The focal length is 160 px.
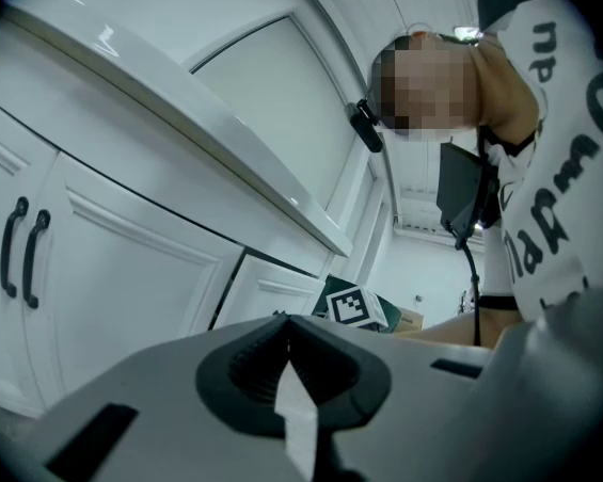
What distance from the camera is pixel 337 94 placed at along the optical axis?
4.487ft

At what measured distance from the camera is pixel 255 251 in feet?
0.941

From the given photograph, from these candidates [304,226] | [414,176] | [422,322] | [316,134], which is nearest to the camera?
[304,226]

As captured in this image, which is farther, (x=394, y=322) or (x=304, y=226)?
(x=394, y=322)

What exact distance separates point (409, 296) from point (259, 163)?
4432 mm

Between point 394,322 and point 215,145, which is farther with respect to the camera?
point 394,322

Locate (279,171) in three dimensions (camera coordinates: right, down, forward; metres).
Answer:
(-0.033, -0.107, 0.232)

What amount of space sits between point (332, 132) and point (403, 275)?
12.076 ft

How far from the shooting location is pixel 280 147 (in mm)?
1032

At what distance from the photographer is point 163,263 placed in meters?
0.170

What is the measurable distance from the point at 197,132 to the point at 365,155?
6.738ft

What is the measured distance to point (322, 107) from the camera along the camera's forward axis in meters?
1.252

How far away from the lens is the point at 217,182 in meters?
0.202

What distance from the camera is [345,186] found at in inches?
64.68

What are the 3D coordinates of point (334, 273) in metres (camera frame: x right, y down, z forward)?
(0.449, 0.440, 2.150)

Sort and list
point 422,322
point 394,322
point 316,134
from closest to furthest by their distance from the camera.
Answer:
point 394,322
point 316,134
point 422,322

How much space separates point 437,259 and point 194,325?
186.92 inches

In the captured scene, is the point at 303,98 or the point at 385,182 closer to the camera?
the point at 303,98

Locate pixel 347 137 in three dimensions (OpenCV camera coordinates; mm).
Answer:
(551, -1214, 1672)

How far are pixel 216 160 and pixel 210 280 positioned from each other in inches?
7.08

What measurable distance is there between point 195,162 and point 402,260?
14.900ft

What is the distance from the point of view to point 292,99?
988mm

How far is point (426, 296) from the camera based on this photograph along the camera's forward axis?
3.249m
